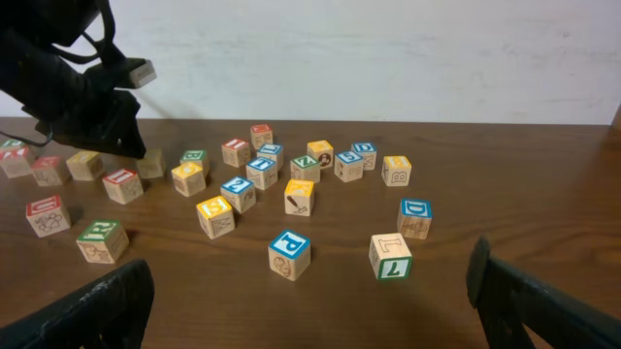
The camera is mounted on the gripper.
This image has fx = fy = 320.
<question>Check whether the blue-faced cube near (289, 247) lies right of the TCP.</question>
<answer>No</answer>
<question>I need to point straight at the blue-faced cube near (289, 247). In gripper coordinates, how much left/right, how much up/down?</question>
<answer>Left by 17 mm and down by 110 mm</answer>
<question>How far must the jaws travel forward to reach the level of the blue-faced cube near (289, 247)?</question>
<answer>162 mm</answer>
